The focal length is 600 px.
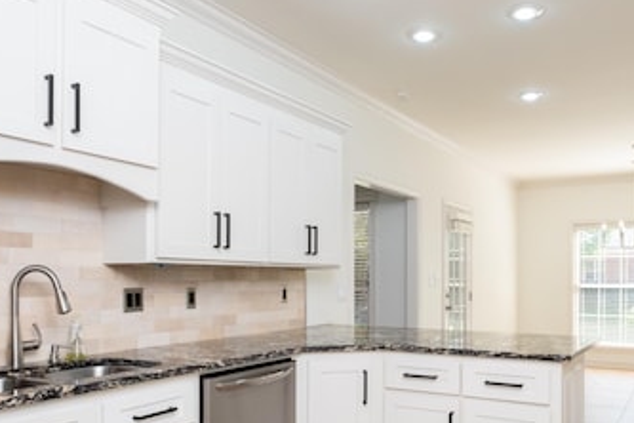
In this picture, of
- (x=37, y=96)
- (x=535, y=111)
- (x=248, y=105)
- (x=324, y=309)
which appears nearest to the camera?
(x=37, y=96)

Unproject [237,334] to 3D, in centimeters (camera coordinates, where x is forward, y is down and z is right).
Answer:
(343, 72, -45)

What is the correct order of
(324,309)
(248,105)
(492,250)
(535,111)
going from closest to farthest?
1. (248,105)
2. (324,309)
3. (535,111)
4. (492,250)

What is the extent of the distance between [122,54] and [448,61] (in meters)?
2.27

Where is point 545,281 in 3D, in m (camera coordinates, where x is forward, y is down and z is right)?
(8.35, 1.02, 3.33)

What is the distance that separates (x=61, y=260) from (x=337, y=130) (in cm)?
194

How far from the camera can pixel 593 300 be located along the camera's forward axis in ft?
26.3

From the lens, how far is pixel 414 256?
5412 mm

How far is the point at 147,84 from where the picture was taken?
2.62 m

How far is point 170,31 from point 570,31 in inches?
88.4

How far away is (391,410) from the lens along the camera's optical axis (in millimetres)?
2973

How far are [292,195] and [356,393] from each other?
118 centimetres

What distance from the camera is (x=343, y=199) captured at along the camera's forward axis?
4.40 meters

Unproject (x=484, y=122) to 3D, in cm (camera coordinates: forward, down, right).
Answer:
(551, -81, 157)

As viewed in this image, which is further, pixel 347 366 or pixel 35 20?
pixel 347 366

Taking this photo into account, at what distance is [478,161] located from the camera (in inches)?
276

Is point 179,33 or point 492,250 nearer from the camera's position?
point 179,33

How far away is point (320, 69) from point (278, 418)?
245 centimetres

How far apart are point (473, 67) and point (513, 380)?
91.6 inches

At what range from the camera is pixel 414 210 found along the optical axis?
18.0 feet

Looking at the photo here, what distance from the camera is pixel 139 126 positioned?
2571 mm

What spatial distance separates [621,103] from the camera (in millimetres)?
4807
